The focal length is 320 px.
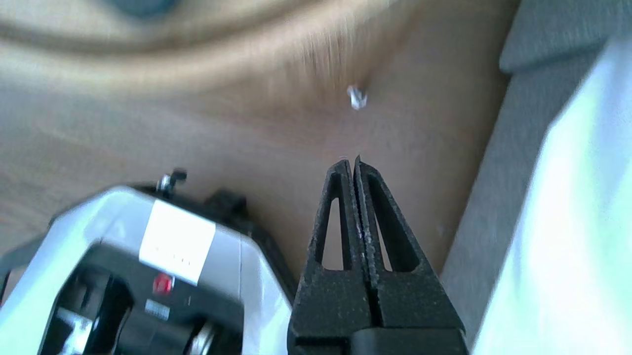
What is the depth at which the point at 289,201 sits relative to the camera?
0.724m

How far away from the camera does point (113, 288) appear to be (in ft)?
1.925

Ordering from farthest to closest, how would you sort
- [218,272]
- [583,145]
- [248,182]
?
[248,182] > [218,272] > [583,145]

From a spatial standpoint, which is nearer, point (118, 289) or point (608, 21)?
point (608, 21)

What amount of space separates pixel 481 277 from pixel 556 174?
0.656 feet

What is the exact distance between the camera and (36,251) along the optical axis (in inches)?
22.90

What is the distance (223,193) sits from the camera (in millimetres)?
735

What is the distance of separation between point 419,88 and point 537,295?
477 mm

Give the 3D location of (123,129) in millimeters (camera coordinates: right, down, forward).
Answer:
(-472, -122, 758)

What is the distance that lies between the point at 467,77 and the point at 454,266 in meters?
0.401

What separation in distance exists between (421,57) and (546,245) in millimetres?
492

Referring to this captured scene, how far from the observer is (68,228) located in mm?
559

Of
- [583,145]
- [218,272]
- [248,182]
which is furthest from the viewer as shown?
[248,182]

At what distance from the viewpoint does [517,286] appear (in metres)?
0.380

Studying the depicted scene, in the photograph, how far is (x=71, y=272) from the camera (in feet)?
1.824

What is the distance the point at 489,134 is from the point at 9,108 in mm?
1159

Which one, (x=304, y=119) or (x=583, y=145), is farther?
(x=304, y=119)

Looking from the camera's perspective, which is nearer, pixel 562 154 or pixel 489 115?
pixel 562 154

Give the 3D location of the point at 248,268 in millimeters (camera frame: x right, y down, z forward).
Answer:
(-116, 146, 523)

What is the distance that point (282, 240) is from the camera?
73.4cm

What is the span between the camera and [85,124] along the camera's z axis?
769mm

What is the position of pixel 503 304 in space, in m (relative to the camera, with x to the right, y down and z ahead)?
(0.232, 0.157, 0.395)

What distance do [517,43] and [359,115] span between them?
12.39 inches
